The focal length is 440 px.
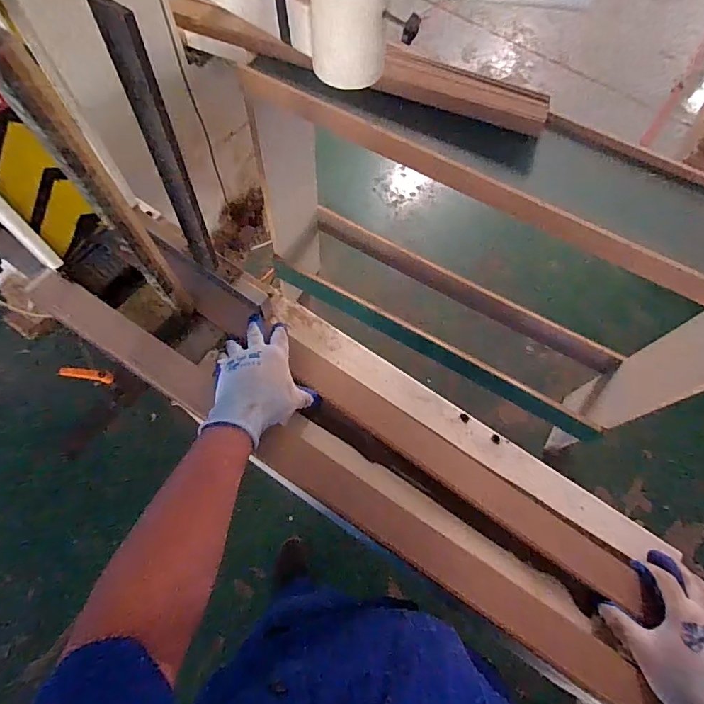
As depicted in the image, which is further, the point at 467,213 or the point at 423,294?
the point at 467,213

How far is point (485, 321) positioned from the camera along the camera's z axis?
1588 millimetres

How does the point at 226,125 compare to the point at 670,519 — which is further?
the point at 670,519

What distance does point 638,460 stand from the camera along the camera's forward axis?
5.230 feet

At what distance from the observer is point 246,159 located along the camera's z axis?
117.5 cm

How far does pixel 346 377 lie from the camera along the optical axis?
2.038 ft

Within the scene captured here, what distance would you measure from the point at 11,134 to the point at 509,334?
141.8 centimetres

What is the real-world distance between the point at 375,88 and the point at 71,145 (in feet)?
2.34

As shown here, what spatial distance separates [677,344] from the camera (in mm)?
1084

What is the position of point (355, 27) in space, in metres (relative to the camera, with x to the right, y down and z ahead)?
(0.004, -0.351, 0.470)

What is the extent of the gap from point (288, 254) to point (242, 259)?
0.17 m

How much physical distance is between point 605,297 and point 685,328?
530mm

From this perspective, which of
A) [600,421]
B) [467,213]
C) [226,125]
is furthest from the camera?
[467,213]

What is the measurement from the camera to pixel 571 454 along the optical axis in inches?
67.20

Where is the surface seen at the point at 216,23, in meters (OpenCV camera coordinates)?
(-0.272, -0.660, 0.883)

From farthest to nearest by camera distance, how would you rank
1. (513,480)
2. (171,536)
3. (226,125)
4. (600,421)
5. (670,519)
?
(670,519)
(600,421)
(226,125)
(513,480)
(171,536)

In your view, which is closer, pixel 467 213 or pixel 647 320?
pixel 647 320

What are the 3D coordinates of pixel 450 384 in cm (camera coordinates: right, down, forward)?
(36.5, 11.8, 162.6)

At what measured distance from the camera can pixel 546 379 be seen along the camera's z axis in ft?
4.92

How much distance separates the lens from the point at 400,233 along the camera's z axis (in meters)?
1.88

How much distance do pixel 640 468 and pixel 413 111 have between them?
4.838ft

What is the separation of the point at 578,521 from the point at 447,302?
115.1 centimetres

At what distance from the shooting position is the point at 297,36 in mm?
531
